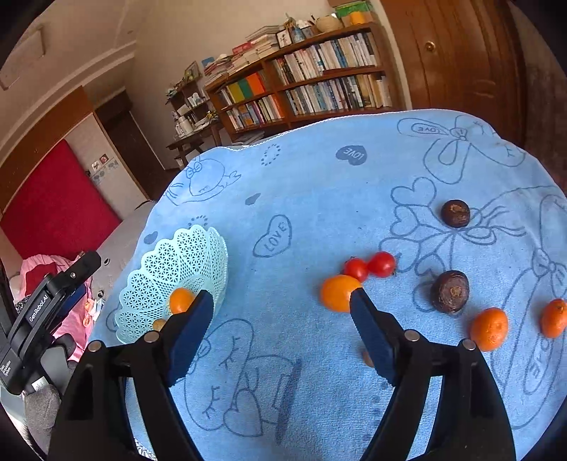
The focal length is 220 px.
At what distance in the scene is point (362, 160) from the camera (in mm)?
369

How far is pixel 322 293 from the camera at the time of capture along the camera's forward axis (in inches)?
7.90

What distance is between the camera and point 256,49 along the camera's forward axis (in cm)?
109.7

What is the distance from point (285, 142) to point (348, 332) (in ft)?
1.525

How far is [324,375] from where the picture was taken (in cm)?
16.5

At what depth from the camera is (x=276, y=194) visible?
1.281 ft

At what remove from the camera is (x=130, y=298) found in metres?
0.283

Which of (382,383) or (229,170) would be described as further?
(229,170)

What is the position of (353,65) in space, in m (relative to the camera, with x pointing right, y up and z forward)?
(0.416, 0.968, 0.926)

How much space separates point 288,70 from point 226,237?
55.71 inches

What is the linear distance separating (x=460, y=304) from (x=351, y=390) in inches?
4.88

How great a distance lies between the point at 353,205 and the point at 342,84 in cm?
120.3

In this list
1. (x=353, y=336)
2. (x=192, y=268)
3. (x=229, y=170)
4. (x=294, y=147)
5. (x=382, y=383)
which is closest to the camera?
(x=382, y=383)

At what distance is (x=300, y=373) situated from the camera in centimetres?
17.4

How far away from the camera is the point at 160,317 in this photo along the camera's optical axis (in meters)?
0.284

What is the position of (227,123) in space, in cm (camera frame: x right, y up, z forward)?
(-53.7, 109.9, 194.0)

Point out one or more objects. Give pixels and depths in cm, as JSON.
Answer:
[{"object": "blue towel", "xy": [319, 198], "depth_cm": 34.0}, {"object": "light green lacy basket", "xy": [177, 277], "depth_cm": 33.2}, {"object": "round orange fruit", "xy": [338, 292], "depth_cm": 19.1}]

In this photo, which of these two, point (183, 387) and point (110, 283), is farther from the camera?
point (110, 283)
